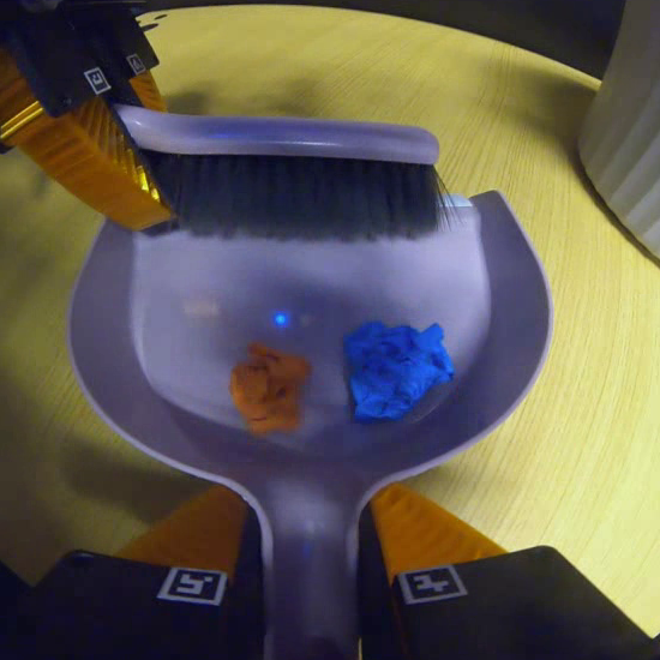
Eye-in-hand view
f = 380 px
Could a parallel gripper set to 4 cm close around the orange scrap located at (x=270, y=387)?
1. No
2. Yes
2
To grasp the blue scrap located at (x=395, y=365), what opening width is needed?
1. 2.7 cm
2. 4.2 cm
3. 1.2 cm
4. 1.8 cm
2
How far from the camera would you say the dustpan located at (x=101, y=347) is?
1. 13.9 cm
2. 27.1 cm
1
